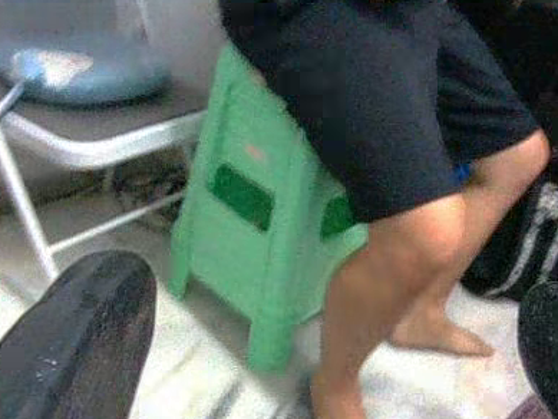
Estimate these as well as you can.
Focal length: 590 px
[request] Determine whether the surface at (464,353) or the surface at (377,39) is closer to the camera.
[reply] surface at (377,39)
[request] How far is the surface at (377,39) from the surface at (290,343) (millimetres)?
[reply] 579
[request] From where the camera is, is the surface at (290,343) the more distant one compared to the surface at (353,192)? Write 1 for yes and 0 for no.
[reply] 1
